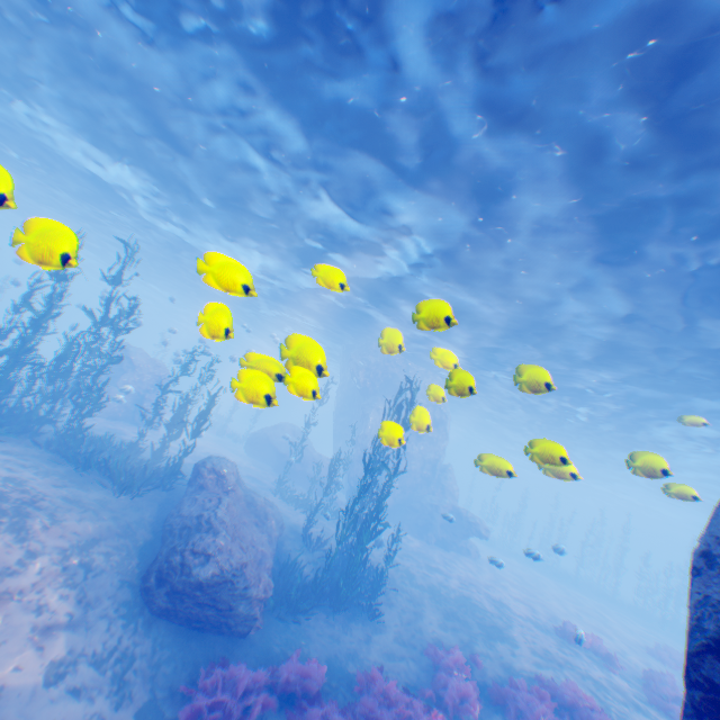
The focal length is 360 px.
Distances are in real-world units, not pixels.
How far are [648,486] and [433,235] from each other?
147 ft

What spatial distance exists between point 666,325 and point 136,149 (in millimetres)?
23608

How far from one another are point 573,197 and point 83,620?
1555 centimetres

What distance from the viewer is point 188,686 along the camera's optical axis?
7.63m

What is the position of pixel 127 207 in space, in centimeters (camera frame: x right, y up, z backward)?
(-1549, 1016, -2400)

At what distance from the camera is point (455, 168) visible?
34.8ft

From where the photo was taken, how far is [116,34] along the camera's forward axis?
10938mm

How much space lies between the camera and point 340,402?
3541 cm

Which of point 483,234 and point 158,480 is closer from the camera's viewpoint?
point 483,234

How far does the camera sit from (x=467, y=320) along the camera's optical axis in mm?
19641

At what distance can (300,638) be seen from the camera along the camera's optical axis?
35.0ft

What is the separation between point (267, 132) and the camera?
484 inches

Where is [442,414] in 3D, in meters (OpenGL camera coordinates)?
(7.11, -4.69, -30.97)

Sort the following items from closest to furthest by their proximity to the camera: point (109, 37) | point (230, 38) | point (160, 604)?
point (160, 604), point (230, 38), point (109, 37)

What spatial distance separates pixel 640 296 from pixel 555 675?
519 inches

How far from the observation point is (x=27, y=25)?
39.5 feet

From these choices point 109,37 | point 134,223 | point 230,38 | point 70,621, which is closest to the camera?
point 70,621

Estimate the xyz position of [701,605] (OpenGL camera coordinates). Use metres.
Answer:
(4.44, -3.20, -4.68)

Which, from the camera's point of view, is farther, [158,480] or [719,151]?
[158,480]

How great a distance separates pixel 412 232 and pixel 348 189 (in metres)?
2.96

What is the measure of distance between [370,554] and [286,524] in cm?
447

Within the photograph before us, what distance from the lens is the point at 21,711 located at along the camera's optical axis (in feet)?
19.2
